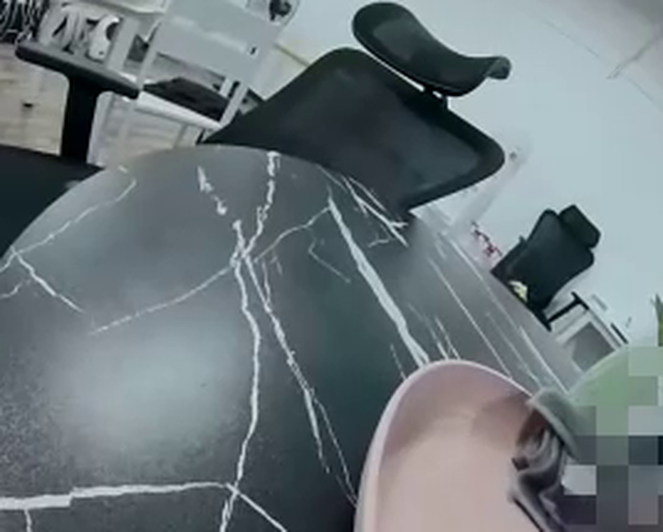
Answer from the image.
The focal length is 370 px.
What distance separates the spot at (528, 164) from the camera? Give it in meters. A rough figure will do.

around 2.7 metres

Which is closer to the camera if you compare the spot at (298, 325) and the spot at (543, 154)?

the spot at (298, 325)

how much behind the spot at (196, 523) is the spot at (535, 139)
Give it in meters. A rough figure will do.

around 2.6 metres

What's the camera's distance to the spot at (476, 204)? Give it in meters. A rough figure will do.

around 2.8 metres

